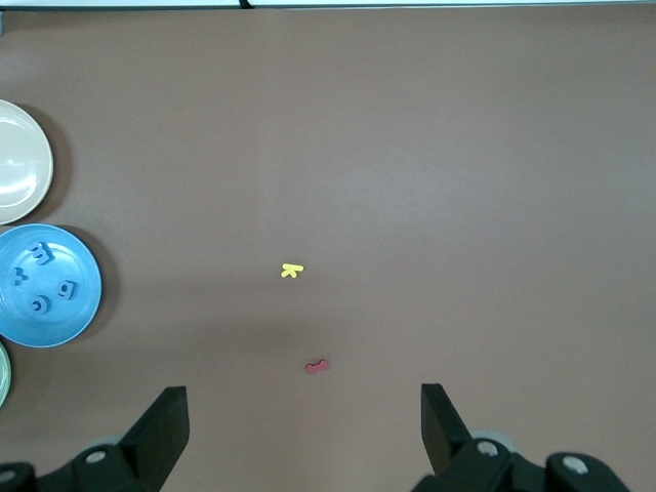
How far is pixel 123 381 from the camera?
661mm

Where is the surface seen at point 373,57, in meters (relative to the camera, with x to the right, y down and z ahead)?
(0.069, -0.303, 0.631)

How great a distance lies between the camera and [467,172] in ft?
2.098

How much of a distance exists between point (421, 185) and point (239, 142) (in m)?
0.302

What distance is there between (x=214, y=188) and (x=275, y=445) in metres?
0.442

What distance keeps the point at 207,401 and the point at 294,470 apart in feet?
0.622

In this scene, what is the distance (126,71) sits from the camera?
63.5 cm

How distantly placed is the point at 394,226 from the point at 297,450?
0.410m

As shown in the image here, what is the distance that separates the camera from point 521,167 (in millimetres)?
638

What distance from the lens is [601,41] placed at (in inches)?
24.68

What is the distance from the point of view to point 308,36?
630 millimetres

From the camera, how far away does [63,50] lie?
63.4 cm

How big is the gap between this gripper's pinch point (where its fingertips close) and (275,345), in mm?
510

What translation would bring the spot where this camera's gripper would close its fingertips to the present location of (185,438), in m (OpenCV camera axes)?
(-0.043, 0.011, -0.017)

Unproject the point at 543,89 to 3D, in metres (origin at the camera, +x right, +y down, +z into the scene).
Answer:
(0.343, -0.254, 0.632)

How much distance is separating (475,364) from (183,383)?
48.7 centimetres

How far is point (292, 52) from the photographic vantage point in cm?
63.2

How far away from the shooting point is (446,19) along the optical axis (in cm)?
62.7

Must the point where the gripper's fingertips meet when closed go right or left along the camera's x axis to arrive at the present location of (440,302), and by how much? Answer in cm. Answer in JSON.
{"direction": "right", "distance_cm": 19.1}

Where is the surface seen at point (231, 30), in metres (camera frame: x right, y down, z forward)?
(-0.159, -0.348, 0.630)

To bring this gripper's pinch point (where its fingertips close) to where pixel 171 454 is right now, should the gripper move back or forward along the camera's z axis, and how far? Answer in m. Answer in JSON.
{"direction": "back", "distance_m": 0.030}

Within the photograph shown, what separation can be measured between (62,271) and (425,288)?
0.597m
